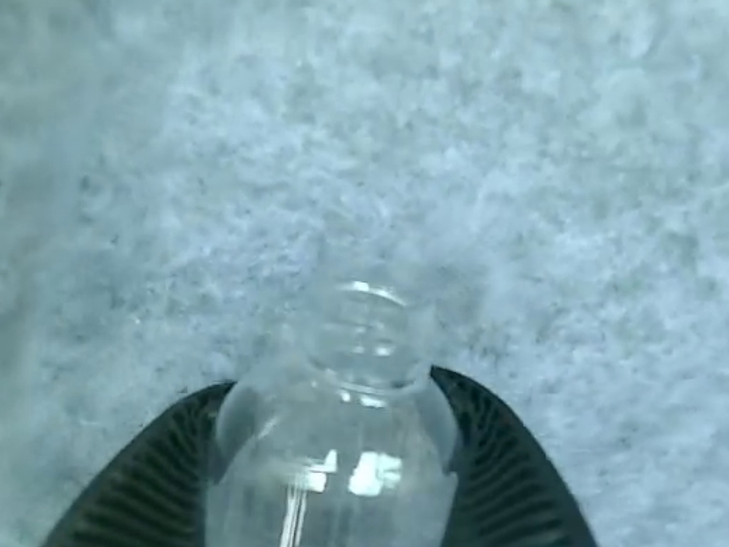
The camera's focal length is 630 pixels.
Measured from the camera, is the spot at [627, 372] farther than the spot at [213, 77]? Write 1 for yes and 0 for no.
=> 1
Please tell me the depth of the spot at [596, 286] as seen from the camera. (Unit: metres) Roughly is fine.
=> Around 0.12 m
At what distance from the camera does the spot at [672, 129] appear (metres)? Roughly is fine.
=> Around 0.11 m
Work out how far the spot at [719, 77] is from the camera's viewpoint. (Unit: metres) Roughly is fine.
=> Around 0.11 m
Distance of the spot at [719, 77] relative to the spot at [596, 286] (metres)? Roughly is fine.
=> Around 0.04 m
